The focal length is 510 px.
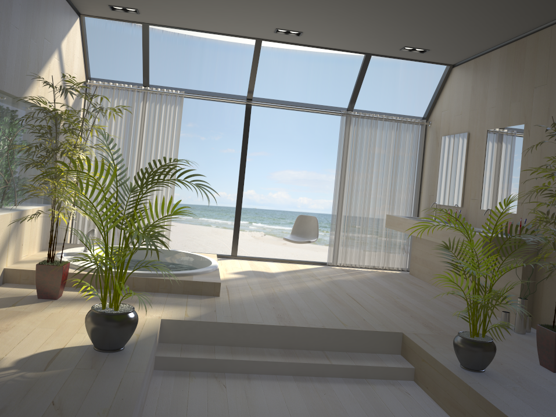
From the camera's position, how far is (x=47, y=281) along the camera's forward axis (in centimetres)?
397

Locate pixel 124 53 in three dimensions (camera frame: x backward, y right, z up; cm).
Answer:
(-1557, -475, 479)

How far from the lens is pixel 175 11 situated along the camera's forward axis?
5.32m

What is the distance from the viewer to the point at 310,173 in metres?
17.1

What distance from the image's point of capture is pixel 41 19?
4.53m

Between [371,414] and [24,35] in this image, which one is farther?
[24,35]

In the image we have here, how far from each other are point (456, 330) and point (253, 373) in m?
1.76

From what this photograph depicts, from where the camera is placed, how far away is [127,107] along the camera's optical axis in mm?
6392

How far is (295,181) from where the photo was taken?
1714cm

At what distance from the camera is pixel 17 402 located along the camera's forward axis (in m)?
2.31

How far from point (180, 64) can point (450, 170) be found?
12119 millimetres

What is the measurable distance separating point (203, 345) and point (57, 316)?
3.37 feet

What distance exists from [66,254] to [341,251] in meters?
3.42

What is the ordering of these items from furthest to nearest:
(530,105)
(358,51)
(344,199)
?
(344,199) > (358,51) > (530,105)

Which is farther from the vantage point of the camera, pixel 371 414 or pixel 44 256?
pixel 44 256

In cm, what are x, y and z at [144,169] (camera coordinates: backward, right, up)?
(-647, -169, 49)

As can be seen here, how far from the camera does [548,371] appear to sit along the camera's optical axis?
3.45 meters

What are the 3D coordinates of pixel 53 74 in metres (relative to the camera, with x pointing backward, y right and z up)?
(-5.04, -2.24, 1.33)

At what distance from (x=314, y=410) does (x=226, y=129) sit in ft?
47.1

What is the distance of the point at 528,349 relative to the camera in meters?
3.91

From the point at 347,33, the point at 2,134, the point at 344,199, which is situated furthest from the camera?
the point at 344,199

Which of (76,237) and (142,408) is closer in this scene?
(142,408)

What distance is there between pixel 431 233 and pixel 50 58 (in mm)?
4256
